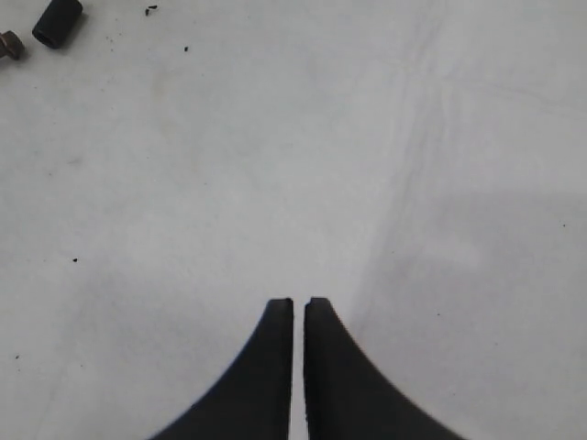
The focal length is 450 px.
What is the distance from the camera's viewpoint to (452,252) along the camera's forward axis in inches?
9.98

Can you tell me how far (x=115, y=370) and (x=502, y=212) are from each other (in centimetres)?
23.0

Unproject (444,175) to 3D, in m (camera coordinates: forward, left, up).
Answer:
(0.268, -0.087, 0.014)

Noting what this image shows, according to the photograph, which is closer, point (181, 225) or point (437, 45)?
point (181, 225)

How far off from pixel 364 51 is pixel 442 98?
59mm

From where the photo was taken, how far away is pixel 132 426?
0.23 metres

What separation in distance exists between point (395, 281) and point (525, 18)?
20.0 centimetres

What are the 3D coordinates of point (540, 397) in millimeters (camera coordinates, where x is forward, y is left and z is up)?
(230, -123, -101)

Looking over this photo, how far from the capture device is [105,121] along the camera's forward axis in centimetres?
28.1

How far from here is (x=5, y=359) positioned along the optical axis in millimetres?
237

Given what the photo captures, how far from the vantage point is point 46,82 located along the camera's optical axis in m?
0.29

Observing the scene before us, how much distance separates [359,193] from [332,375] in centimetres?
19.4

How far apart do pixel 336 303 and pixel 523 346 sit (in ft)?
0.33

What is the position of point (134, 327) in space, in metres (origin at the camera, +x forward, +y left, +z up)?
(0.242, 0.088, -0.069)

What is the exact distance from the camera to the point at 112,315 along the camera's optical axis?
0.24 metres

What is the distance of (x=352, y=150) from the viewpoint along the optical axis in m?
0.27

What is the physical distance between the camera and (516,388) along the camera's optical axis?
0.23 meters

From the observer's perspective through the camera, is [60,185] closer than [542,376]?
No

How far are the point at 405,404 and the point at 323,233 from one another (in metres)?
0.19

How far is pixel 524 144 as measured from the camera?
273mm
